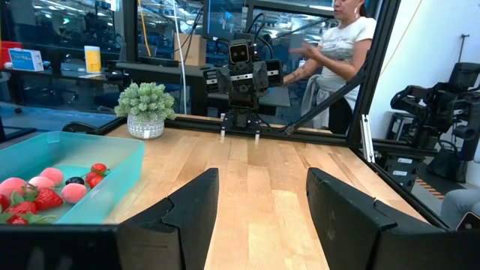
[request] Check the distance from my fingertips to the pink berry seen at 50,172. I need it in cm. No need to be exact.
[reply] 44 centimetres
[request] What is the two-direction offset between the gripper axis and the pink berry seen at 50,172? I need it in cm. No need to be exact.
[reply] 33 centimetres to the left and 13 centimetres down
